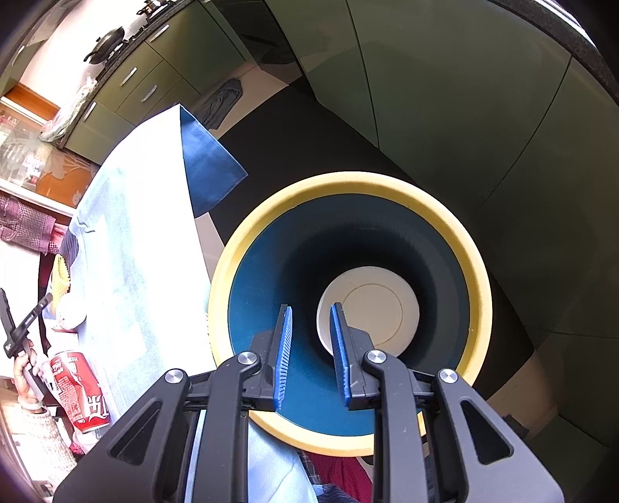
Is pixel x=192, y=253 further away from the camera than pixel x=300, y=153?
no
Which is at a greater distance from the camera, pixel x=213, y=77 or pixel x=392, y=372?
pixel x=213, y=77
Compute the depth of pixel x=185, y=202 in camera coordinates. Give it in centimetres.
around 24.3 cm
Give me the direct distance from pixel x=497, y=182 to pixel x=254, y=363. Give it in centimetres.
around 51.1 cm
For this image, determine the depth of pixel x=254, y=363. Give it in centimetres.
around 7.5 cm
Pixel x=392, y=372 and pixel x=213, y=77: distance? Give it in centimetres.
around 182.6 cm
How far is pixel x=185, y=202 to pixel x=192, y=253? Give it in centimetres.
around 6.7 cm
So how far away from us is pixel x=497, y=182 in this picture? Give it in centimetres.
around 34.3 cm
